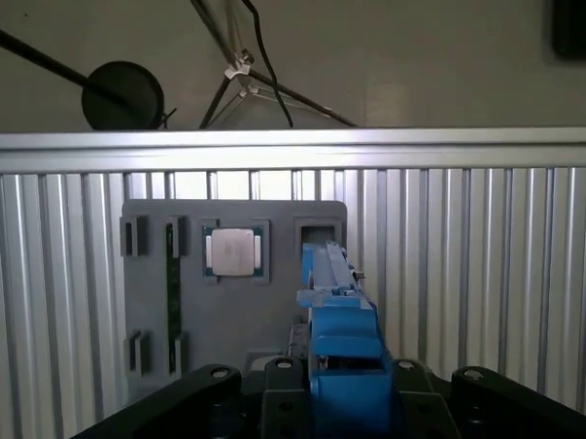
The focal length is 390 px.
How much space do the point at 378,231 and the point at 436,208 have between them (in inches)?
2.38

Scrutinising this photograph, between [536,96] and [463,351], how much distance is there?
109.9 centimetres

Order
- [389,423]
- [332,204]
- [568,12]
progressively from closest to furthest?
[389,423], [332,204], [568,12]

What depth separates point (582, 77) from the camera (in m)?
1.15

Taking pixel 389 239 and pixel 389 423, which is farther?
pixel 389 239

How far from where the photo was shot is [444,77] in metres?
1.15

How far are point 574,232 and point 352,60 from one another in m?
0.93

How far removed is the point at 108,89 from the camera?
1061 millimetres

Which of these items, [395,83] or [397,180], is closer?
[397,180]

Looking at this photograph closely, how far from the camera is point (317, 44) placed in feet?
3.75

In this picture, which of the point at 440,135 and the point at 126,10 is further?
the point at 126,10

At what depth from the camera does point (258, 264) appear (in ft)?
1.14

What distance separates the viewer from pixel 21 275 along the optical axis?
36.1 cm

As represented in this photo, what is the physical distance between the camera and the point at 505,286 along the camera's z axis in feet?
1.21

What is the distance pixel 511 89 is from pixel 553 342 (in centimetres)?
102.7

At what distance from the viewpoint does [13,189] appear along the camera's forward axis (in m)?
0.36

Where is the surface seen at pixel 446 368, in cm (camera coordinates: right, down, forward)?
(15.0, 14.5, 37.0)

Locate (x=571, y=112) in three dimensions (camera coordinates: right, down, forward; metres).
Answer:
(0.857, -0.330, 1.154)

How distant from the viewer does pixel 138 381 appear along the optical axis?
1.166 ft

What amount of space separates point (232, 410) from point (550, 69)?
1.42m

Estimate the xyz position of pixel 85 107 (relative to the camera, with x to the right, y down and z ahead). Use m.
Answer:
(-0.587, -0.317, 1.090)

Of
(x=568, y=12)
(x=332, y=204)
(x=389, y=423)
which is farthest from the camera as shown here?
(x=568, y=12)

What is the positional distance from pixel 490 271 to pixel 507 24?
1.11m
